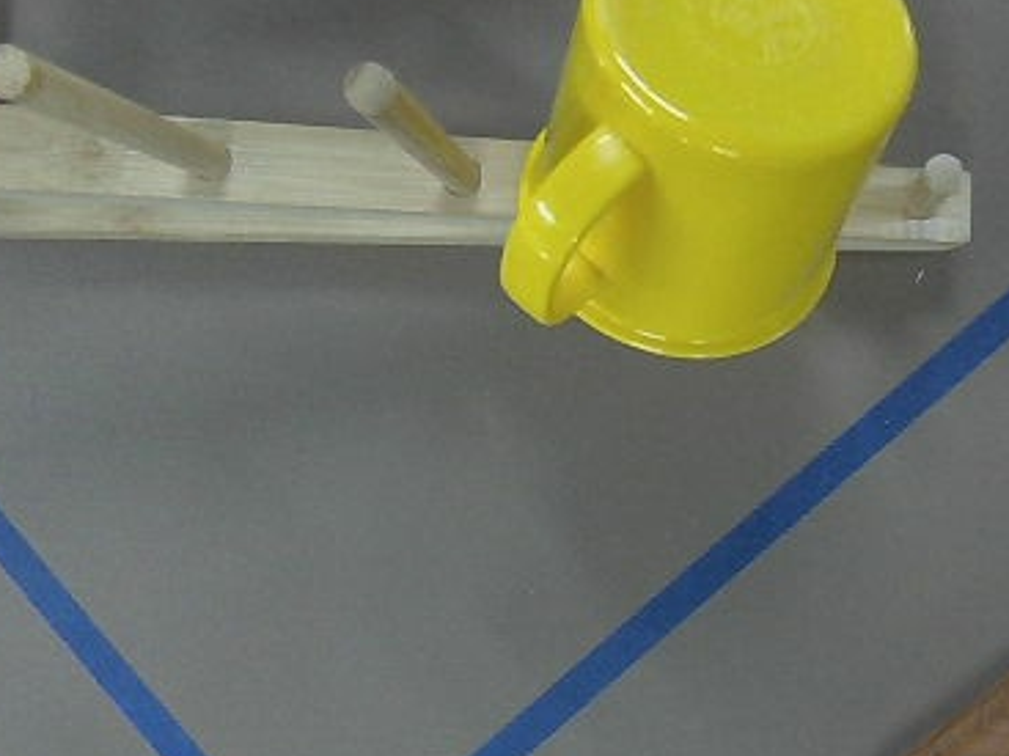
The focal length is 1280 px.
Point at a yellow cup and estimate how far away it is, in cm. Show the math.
Pixel: (740, 59)
Edge pixels: (562, 81), (865, 179)
Apparent size = sqrt((865 - 562)**2 + (179 - 81)**2) = 318 px
True size ~ 6.2 cm
Depth = focal length * true size / apparent size = 1280 * 6.2 / 318 = 25.0 cm
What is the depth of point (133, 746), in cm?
35.4
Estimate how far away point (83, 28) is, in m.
0.356
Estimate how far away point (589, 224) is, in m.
0.243
